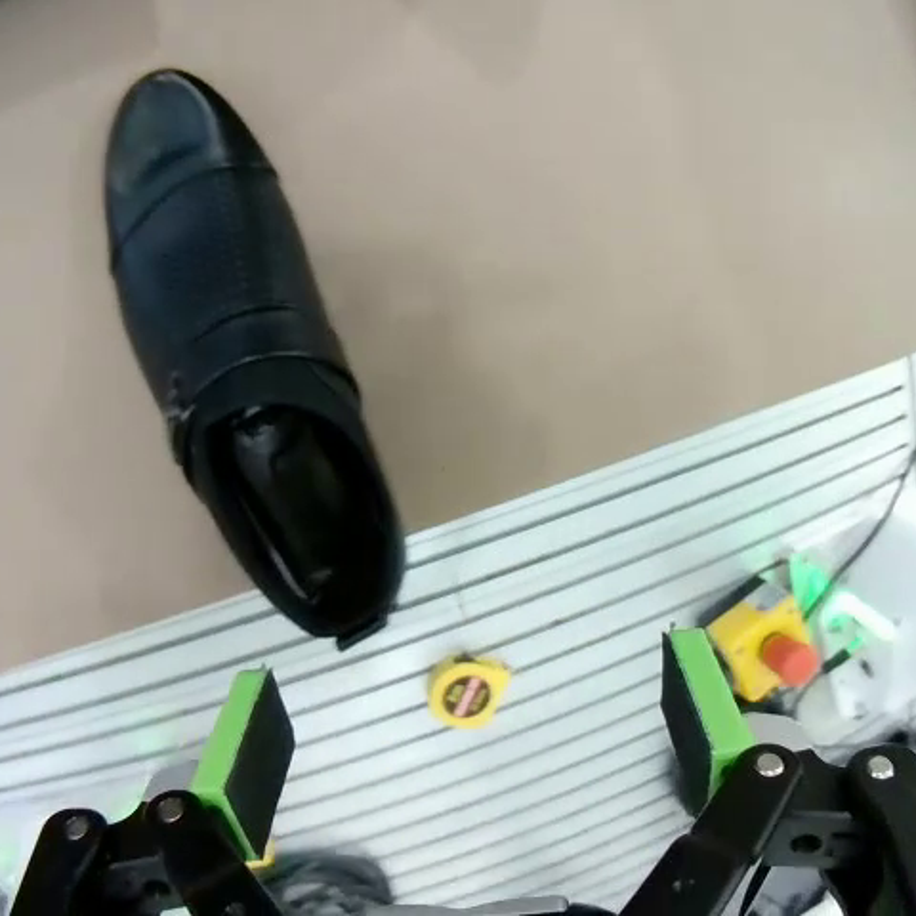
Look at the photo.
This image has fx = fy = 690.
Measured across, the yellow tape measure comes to 6.1 centimeters.
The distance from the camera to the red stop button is 52.5 centimeters.
